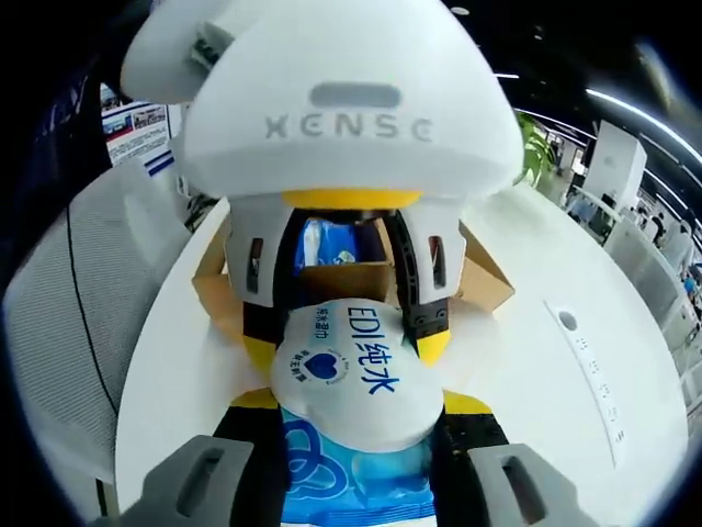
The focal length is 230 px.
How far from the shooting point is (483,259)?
10.46 inches

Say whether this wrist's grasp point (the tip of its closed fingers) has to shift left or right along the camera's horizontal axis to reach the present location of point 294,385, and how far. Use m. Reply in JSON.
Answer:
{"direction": "left", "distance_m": 0.039}

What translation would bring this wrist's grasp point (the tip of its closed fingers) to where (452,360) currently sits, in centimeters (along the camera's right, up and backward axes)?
(7.8, -2.1, -7.8)

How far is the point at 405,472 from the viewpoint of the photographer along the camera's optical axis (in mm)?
63

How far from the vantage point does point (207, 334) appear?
0.205m

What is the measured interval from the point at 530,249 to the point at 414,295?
420 mm

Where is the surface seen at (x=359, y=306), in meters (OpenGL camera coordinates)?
(-0.001, -0.014, -0.135)

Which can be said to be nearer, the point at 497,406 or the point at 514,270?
the point at 497,406

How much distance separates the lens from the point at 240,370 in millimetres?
183

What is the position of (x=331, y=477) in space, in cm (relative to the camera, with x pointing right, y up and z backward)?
(-1.1, -6.9, -6.1)

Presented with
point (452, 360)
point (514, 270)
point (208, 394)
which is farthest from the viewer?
point (514, 270)

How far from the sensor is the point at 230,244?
0.095 meters

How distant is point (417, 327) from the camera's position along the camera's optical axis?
11.7cm

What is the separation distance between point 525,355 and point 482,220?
0.327m

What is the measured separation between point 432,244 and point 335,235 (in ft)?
0.505

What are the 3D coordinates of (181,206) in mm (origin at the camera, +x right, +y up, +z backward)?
(-1589, 670, -1506)

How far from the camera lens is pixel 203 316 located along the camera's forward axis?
8.69 inches

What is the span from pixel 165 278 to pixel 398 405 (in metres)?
0.391

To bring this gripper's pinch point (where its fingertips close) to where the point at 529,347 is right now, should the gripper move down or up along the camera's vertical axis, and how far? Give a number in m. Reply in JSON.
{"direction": "down", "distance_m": 0.022}

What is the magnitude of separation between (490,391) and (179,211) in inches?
90.97

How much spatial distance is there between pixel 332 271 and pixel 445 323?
82 mm

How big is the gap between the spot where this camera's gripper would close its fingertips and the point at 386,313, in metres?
0.038

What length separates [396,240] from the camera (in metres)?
0.100

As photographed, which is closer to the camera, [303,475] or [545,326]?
[303,475]

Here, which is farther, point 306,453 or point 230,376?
point 230,376

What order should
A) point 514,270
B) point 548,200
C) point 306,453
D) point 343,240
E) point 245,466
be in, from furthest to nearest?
point 548,200 > point 514,270 > point 343,240 > point 306,453 > point 245,466

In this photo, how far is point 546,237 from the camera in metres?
0.433
